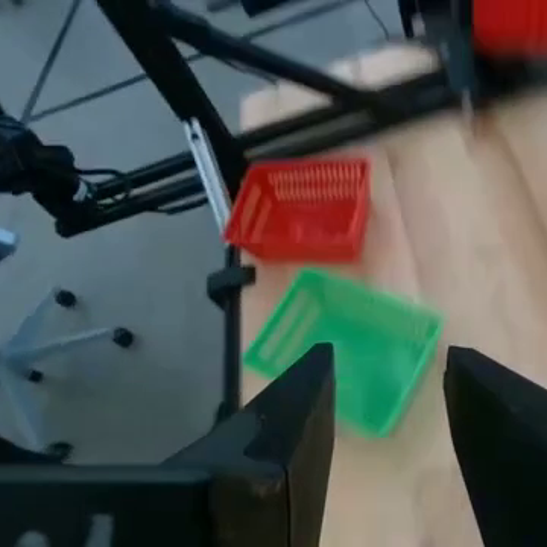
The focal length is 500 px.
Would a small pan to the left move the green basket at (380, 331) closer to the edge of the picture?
yes
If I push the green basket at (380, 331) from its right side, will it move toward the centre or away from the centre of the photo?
toward the centre
